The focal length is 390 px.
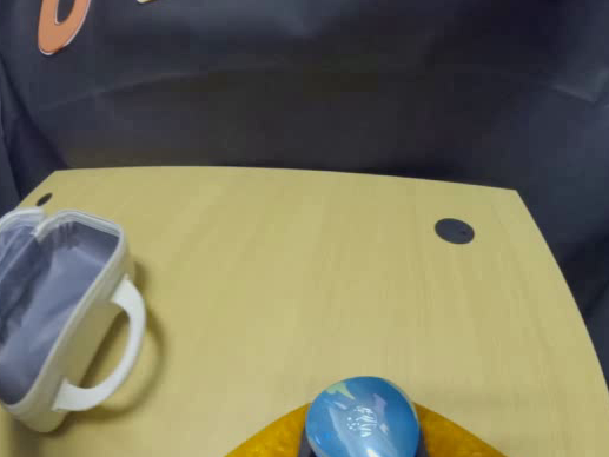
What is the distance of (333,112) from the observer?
621mm

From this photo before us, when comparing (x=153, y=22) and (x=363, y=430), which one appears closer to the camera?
(x=363, y=430)

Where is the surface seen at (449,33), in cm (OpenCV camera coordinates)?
(20.4, -34.4, 49.2)

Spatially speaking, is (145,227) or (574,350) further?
(145,227)

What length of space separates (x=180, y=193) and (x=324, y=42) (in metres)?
0.347

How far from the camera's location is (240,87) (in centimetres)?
61.8

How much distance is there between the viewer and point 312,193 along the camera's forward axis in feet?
1.892

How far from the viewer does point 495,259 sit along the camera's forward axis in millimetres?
439

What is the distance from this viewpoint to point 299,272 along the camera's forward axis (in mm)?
433

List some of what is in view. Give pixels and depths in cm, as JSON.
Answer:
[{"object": "blue-capped bottle", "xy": [362, 431], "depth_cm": 10.0}]

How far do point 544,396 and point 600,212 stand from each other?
0.574 m

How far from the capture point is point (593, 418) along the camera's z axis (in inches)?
9.44

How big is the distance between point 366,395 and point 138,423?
272 millimetres

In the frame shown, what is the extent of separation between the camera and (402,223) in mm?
507

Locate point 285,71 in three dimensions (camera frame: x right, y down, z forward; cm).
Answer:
(-3.7, -29.3, 58.8)

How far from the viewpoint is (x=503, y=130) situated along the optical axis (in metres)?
0.573

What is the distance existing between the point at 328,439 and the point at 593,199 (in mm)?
778

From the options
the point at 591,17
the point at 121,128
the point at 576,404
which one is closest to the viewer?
the point at 576,404
